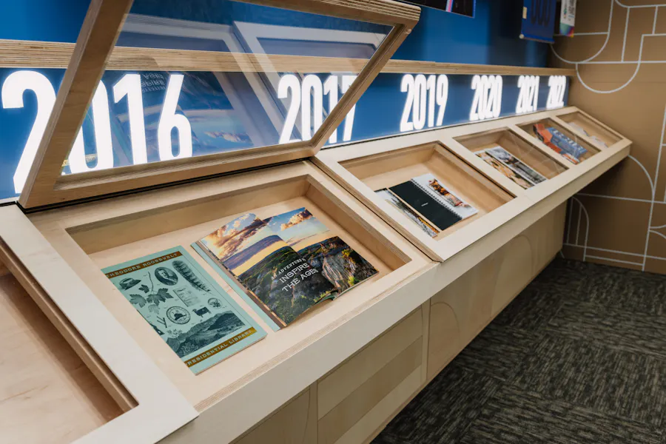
If I'm looking through this camera, how far away is the black notebook cover at pixel x=426, y=205?
a. 11.22 metres
b. 3.41 metres
c. 6.18 metres
d. 1.88 metres
Answer: d
How far does the camera sit from the teal booklet at pixel x=185, y=307?
a. 0.68 metres
b. 1.26 metres
Answer: b
